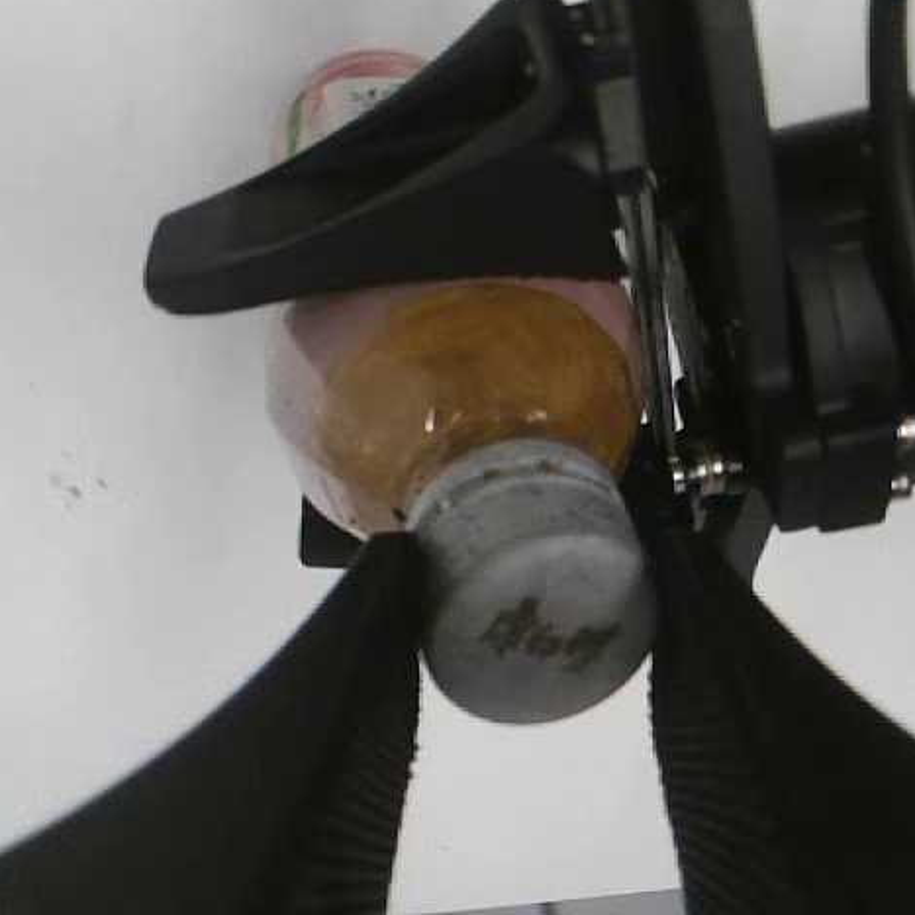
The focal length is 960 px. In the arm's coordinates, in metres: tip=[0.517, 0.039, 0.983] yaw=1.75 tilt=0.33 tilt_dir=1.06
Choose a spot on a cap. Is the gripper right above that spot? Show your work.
Cap: pixel (529, 602)
Where the gripper would land: (542, 610)
Offset right in the image ≈ -0.005 m
Offset up in the image ≈ 0.013 m
Image right, in the arm's axes = (cos(yaw), sin(yaw)) = (cos(1.75), sin(1.75)) = (-0.178, 0.984)
Image up, in the arm's axes = (-sin(yaw), cos(yaw)) = (-0.984, -0.178)
Move = offset right × image right + offset up × image up = -0.005 × (-0.178, 0.984) + 0.013 × (-0.984, -0.178) = (-0.012, -0.007) m
Target = tip + move = (0.517, 0.039) + (-0.012, -0.007) = (0.505, 0.032) m
Length of the move = √((-0.012)² + (-0.007)²) = 0.014 m
Lined up (within 0.02 m)? 0.014 < 0.02, so yes
